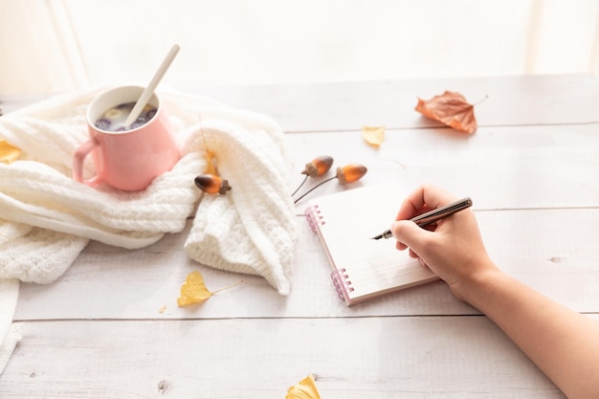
Operator: Please work out how wide the pink ceramic mug is.
Robot: 12.6 cm
Operator: Please work out how wide the black pen is.
Robot: 1.2 cm
Operator: Please work out how wide the spiral notebook is.
Robot: 12.6 cm
Operator: Please work out how wide the acorn on stem at (x=342, y=176) is.
Robot: 2.1 cm
